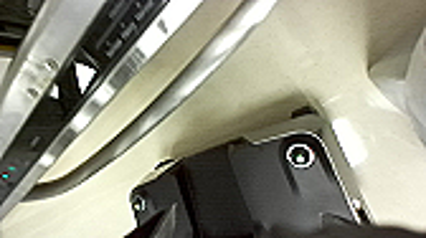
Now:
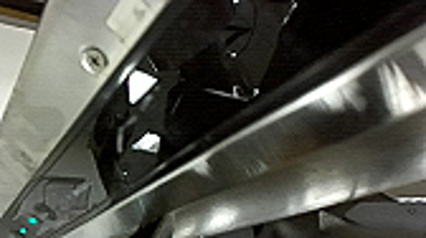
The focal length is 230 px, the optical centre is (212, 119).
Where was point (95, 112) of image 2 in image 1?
[35, 107]
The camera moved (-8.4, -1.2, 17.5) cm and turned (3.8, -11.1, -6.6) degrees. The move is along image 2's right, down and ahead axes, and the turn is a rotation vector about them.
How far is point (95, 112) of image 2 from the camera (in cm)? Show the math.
In image 1: (35, 107)
Lens distortion: small
With the camera's turn undone = (35, 107) rotated by (-3.8, 11.1, 6.6) degrees = (99, 107)
Parallax in y = 107 - 112 = -5 px, too small to triangulate
Depth by eye ≈ 12.6 cm
